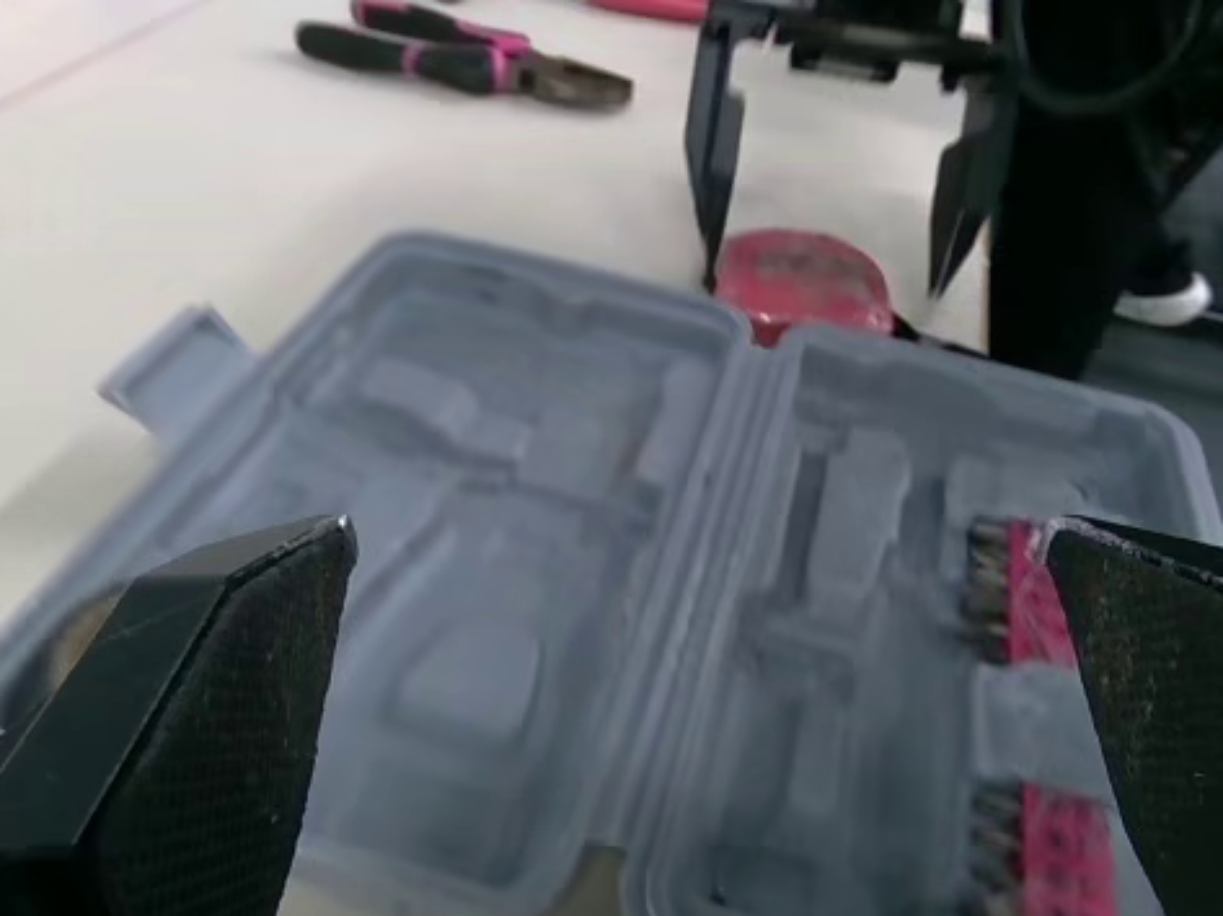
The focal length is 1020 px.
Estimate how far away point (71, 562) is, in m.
0.22
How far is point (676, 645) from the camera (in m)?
0.22
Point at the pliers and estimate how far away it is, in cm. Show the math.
Pixel: (469, 58)
Opposite edges: (306, 21), (633, 87)
Apparent size = √((633 - 306)² + (87 - 21)²) = 334 px
Real size ≈ 15.5 cm
Depth = focal length · real size / apparent size = 1020 · 15.5 / 334 = 47.3 cm
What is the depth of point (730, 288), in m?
0.34
